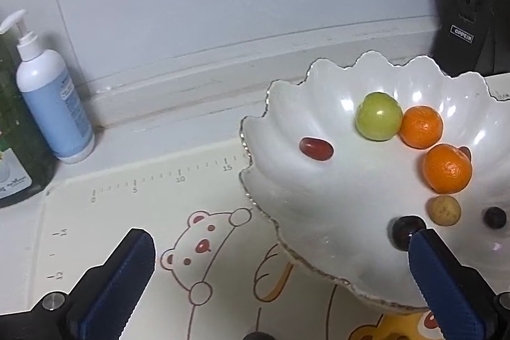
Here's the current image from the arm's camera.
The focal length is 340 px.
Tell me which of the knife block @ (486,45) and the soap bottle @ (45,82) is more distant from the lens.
The knife block.
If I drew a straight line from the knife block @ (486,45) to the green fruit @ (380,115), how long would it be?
22.6 centimeters.
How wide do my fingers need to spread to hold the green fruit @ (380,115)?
4.5 centimeters.
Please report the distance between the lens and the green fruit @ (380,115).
31.5 centimeters.
